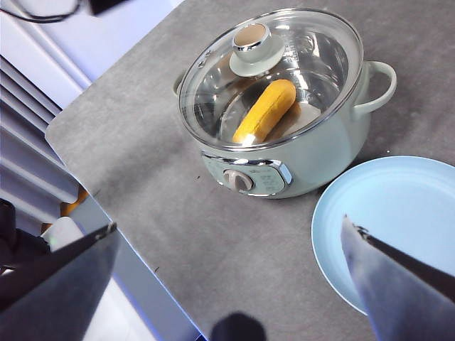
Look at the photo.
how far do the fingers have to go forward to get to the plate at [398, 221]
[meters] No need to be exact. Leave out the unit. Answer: 0.22
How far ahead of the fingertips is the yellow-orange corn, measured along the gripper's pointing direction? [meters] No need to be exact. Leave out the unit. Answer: 0.33
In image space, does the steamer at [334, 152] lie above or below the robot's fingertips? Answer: above
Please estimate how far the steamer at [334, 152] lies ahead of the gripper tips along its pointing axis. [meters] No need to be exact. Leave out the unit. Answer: 0.25
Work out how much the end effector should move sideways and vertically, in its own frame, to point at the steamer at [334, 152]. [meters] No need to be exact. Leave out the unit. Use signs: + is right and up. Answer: [0.12, -0.05]
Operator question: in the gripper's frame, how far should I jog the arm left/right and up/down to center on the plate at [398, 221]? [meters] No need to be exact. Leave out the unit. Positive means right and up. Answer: [0.20, -0.12]
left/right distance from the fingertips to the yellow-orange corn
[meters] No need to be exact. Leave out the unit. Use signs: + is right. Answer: 0.04
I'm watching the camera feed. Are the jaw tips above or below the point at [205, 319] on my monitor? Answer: above
